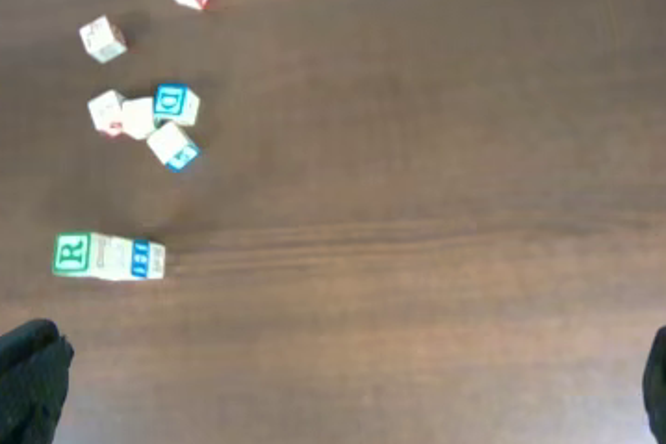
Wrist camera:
How far apart sideways are the gripper tips and the large pale block located at (91, 255), and in what direction? I need it in metres.
0.195 m left
how far till the fingertips are even with the large pale block located at (91, 255)
I need it in metres.
0.293 m
